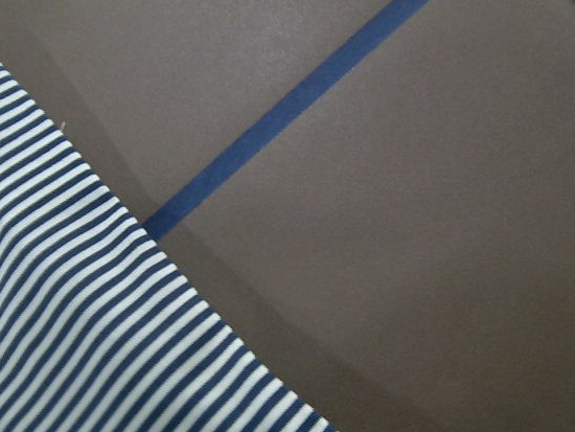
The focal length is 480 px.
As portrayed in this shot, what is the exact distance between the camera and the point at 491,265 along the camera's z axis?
0.530 feet

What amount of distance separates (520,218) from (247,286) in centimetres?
9.9

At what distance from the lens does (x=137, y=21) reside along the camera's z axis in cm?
21.4

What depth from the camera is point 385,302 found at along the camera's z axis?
167 millimetres

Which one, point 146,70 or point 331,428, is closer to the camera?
point 331,428

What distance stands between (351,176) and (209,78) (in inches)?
2.87

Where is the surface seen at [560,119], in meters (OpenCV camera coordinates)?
(0.095, -0.034, 0.166)

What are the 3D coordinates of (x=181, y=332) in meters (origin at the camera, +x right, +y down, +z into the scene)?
(-0.035, 0.039, 0.162)

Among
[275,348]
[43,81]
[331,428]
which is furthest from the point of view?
[43,81]

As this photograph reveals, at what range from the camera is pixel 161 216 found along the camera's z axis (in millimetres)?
193

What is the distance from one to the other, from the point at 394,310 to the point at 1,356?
0.141 metres

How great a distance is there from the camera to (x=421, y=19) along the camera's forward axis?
0.185 meters

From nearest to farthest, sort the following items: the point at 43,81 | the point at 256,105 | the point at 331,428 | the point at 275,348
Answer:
1. the point at 331,428
2. the point at 275,348
3. the point at 256,105
4. the point at 43,81

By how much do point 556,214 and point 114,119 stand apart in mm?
175

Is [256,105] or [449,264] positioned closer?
[449,264]

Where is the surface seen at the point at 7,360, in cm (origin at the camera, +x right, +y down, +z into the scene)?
(-10.0, 5.2, 17.5)

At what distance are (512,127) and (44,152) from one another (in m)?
0.176

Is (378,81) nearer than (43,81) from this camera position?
Yes

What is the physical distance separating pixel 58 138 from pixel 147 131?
0.034 metres

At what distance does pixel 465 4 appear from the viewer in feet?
0.599

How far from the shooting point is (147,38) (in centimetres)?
21.1

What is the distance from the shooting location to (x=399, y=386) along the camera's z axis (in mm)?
160

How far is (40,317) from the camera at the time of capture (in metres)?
0.173
